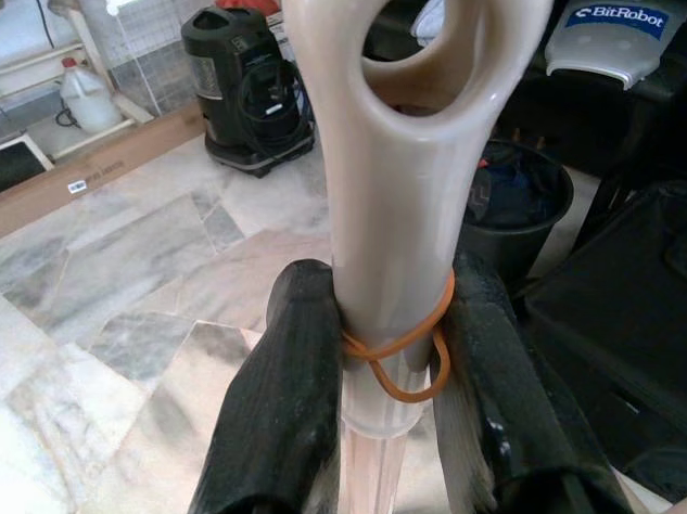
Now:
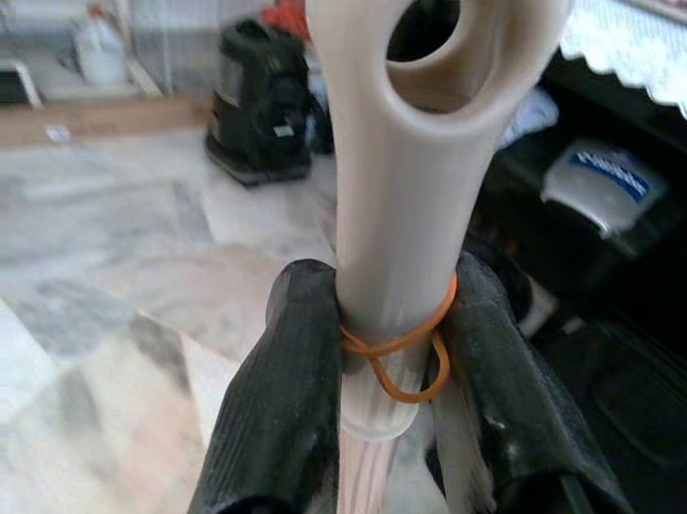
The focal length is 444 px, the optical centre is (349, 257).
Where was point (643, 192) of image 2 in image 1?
[661, 24]
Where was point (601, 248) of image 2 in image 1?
[633, 104]
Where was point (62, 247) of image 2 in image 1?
[112, 286]
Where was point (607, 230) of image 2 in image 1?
[628, 79]
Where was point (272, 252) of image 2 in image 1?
[301, 227]
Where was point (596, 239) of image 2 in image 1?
[622, 94]
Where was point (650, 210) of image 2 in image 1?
[673, 41]
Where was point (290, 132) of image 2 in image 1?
[279, 107]
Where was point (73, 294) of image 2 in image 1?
[135, 323]
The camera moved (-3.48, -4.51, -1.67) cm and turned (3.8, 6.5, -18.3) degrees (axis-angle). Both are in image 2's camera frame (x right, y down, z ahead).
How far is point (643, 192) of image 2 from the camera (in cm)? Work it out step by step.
Same point in image 1: (661, 24)
Lens distortion: small
Corrected for the turn = (661, 24) rotated by (-3.8, -6.5, 18.3) degrees = (631, 166)
Shift in y = 166 - 192 = -26 px
Pixels from centre = 166 - 257 = -91 px
Depth = (focal length * move down - pixels from centre * move ahead) / shift = (444 * (-4.51) - (-91) * (-1.67)) / (-26) = (-2002.44 - 151.97) / (-26) = -2154.41 / (-26) = 82.9 cm
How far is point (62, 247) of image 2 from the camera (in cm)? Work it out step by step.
Same point in image 1: (112, 286)
Lens distortion: small
Corrected for the turn = (112, 286) rotated by (-3.8, -6.5, 18.3) degrees = (42, 228)
Shift in x = 42 - 62 = -20 px
Pixels from centre = 42 - 349 = -307 px
Depth = (focal length * move right - pixels from centre * move ahead) / shift = (444 * (-3.48) - (-307) * (-1.67)) / (-20) = (-1545.12 - 512.69) / (-20) = -2057.81 / (-20) = 102.9 cm
